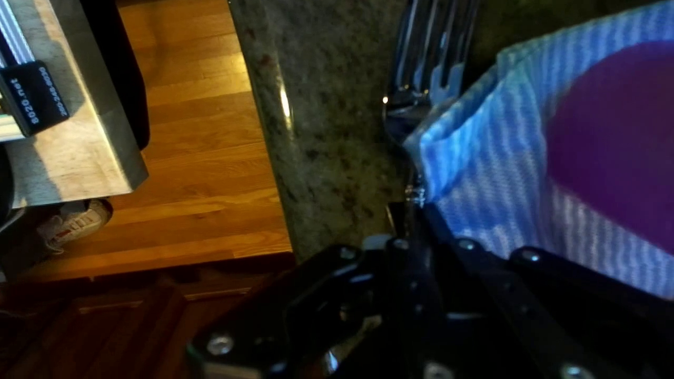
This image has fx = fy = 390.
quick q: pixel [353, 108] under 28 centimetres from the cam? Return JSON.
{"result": true}

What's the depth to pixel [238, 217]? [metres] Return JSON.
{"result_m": 1.319}

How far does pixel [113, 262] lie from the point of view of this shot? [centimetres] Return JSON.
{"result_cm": 140.4}

